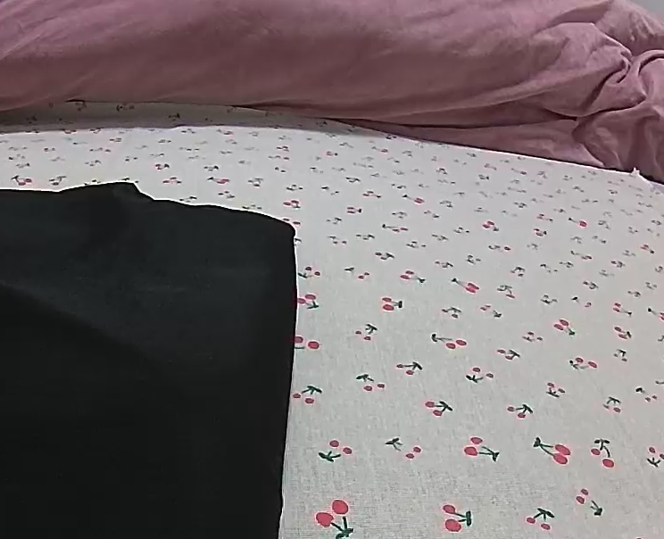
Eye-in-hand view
1. please estimate depth for the pink duvet at (219, 26)
[A] 0.615 metres [B] 0.864 metres
[A] 0.615 metres
2. Depth of pixel (256, 59) from the viewer?
[A] 0.640 metres [B] 0.427 metres
[A] 0.640 metres
3. Say which is nearer to the lens: pixel (48, 97) or pixel (440, 376).
[A] pixel (440, 376) [B] pixel (48, 97)
[A] pixel (440, 376)
4. In the actual world, the pink duvet at (219, 26) is how far from pixel (48, 97)?
[A] 0.086 metres [B] 0.180 metres
[B] 0.180 metres
5. At what distance from the camera does pixel (22, 246) appear?
[A] 0.308 metres [B] 0.164 metres [C] 0.087 metres
[A] 0.308 metres
6. In this picture, how far from the camera is pixel (522, 53)?
[A] 0.717 metres [B] 2.465 metres [C] 1.329 metres [D] 0.386 metres
[A] 0.717 metres
